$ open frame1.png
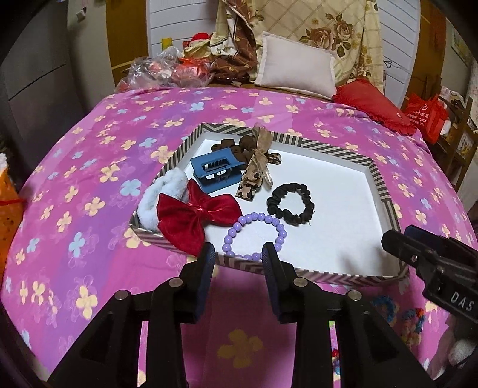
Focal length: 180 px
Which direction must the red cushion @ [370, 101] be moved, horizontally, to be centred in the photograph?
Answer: left
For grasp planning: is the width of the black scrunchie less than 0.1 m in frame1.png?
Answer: yes
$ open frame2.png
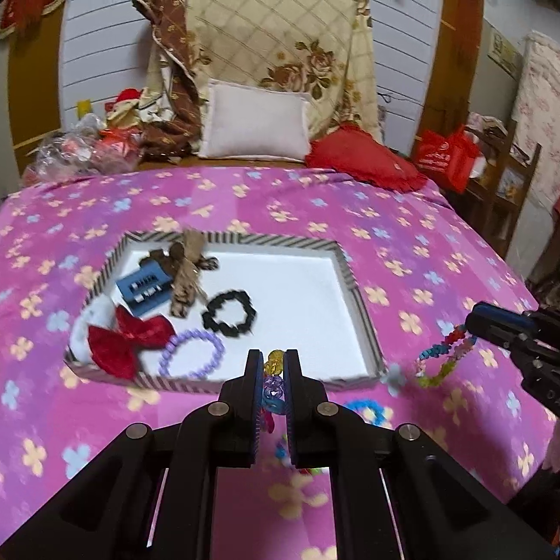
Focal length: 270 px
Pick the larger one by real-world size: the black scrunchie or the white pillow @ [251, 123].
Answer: the white pillow
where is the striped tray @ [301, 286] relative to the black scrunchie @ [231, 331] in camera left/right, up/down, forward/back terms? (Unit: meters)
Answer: right by 0.084 m; up by 0.050 m; forward by 0.072 m
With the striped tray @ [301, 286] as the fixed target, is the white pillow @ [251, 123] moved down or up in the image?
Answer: down
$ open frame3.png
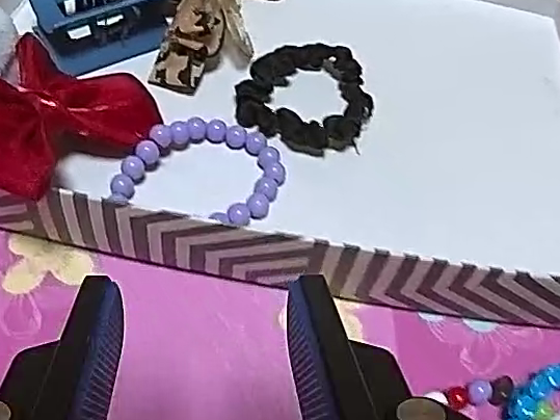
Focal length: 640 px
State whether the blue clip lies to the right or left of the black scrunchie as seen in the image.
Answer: left
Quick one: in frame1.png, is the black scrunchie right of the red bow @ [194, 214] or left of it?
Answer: right
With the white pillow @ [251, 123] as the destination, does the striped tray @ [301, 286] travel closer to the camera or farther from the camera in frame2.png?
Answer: farther
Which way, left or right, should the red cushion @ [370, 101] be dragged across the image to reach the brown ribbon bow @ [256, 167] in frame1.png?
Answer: left
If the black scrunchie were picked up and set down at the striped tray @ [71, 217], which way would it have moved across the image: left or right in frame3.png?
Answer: left
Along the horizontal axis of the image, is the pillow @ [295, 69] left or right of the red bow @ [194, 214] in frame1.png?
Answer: right
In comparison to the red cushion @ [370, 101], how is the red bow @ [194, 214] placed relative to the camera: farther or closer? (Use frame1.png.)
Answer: closer
